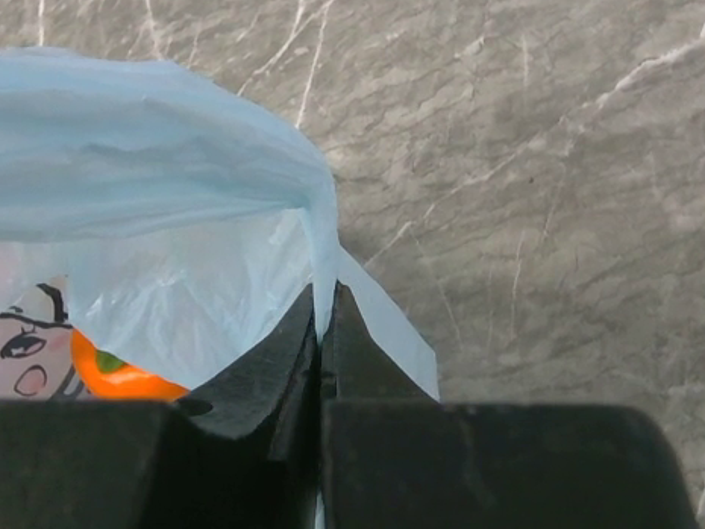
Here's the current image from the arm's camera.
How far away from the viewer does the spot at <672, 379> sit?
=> Maybe 9.3 inches.
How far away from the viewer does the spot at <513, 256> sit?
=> Maybe 10.7 inches.
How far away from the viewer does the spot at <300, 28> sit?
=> Maybe 14.0 inches.
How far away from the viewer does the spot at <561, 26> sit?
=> Maybe 11.3 inches.
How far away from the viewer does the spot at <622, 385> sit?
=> Maybe 9.6 inches.
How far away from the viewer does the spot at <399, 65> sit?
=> Maybe 12.6 inches.
